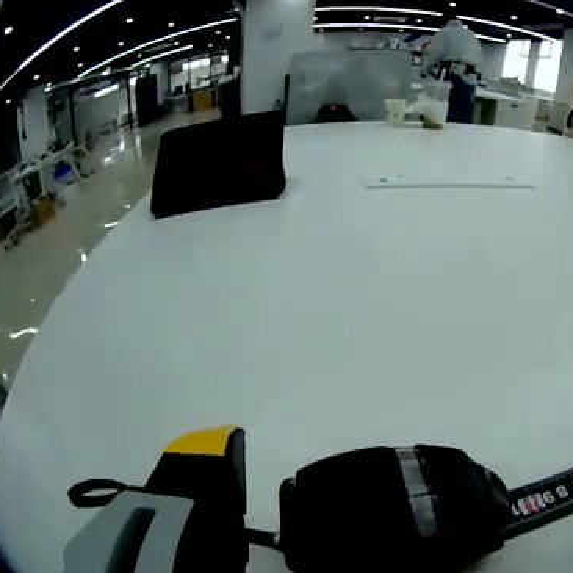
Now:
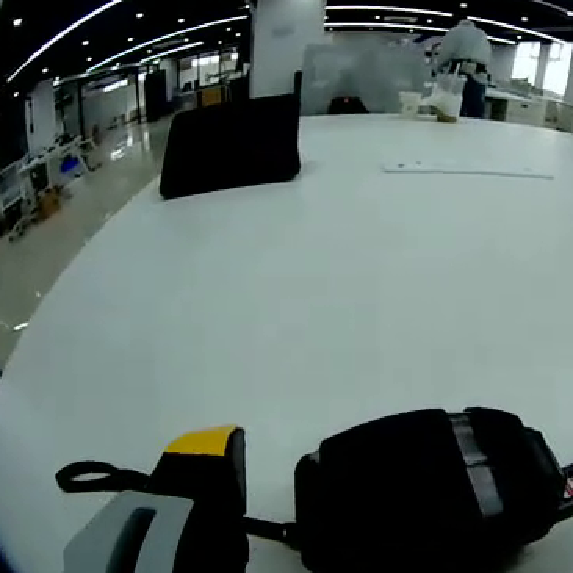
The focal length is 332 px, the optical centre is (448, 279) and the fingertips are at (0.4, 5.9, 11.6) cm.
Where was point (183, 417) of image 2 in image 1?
[182, 423]
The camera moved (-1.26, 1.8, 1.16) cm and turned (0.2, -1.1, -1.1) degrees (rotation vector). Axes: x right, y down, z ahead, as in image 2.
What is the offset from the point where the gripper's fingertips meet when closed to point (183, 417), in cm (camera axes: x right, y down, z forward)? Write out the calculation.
In image 1: (182, 423)
Lens distortion: too large to triangulate
Depth ≈ 13.2 cm
Right of the camera ≈ -15.1 cm
Down from the camera ≈ 7.9 cm
From the fingertips = (right, down, depth) - fingertips = (-15.1, 7.9, 13.2) - (0.4, 5.9, 11.6) = (-15.5, 2.0, 1.6) cm
If I closed now, would that point be between the fingertips? no
